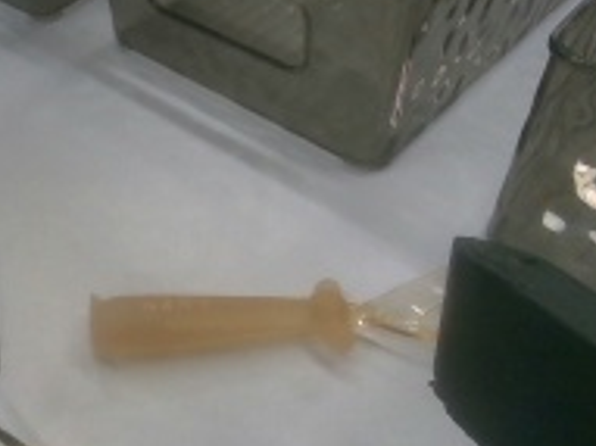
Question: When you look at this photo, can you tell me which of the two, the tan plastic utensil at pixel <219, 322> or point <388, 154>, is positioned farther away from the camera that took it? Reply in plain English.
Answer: I'd go with point <388, 154>.

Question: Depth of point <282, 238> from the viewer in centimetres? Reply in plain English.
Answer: Its depth is about 24.4 centimeters.

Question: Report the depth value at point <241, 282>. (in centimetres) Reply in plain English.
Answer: Looks like 23.0 centimeters.

